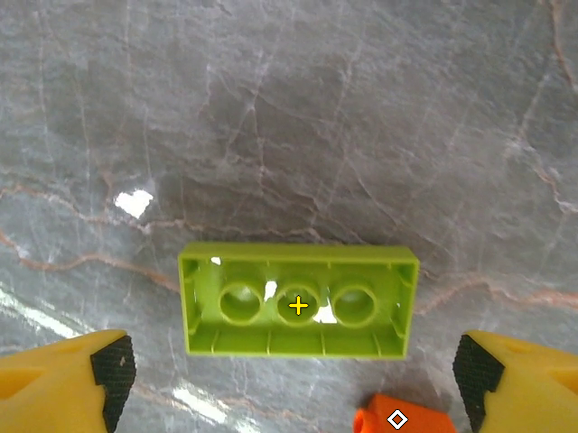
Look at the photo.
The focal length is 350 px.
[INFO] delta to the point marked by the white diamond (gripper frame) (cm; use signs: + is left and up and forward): (-3, -4, 1)
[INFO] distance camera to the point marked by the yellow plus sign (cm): 10
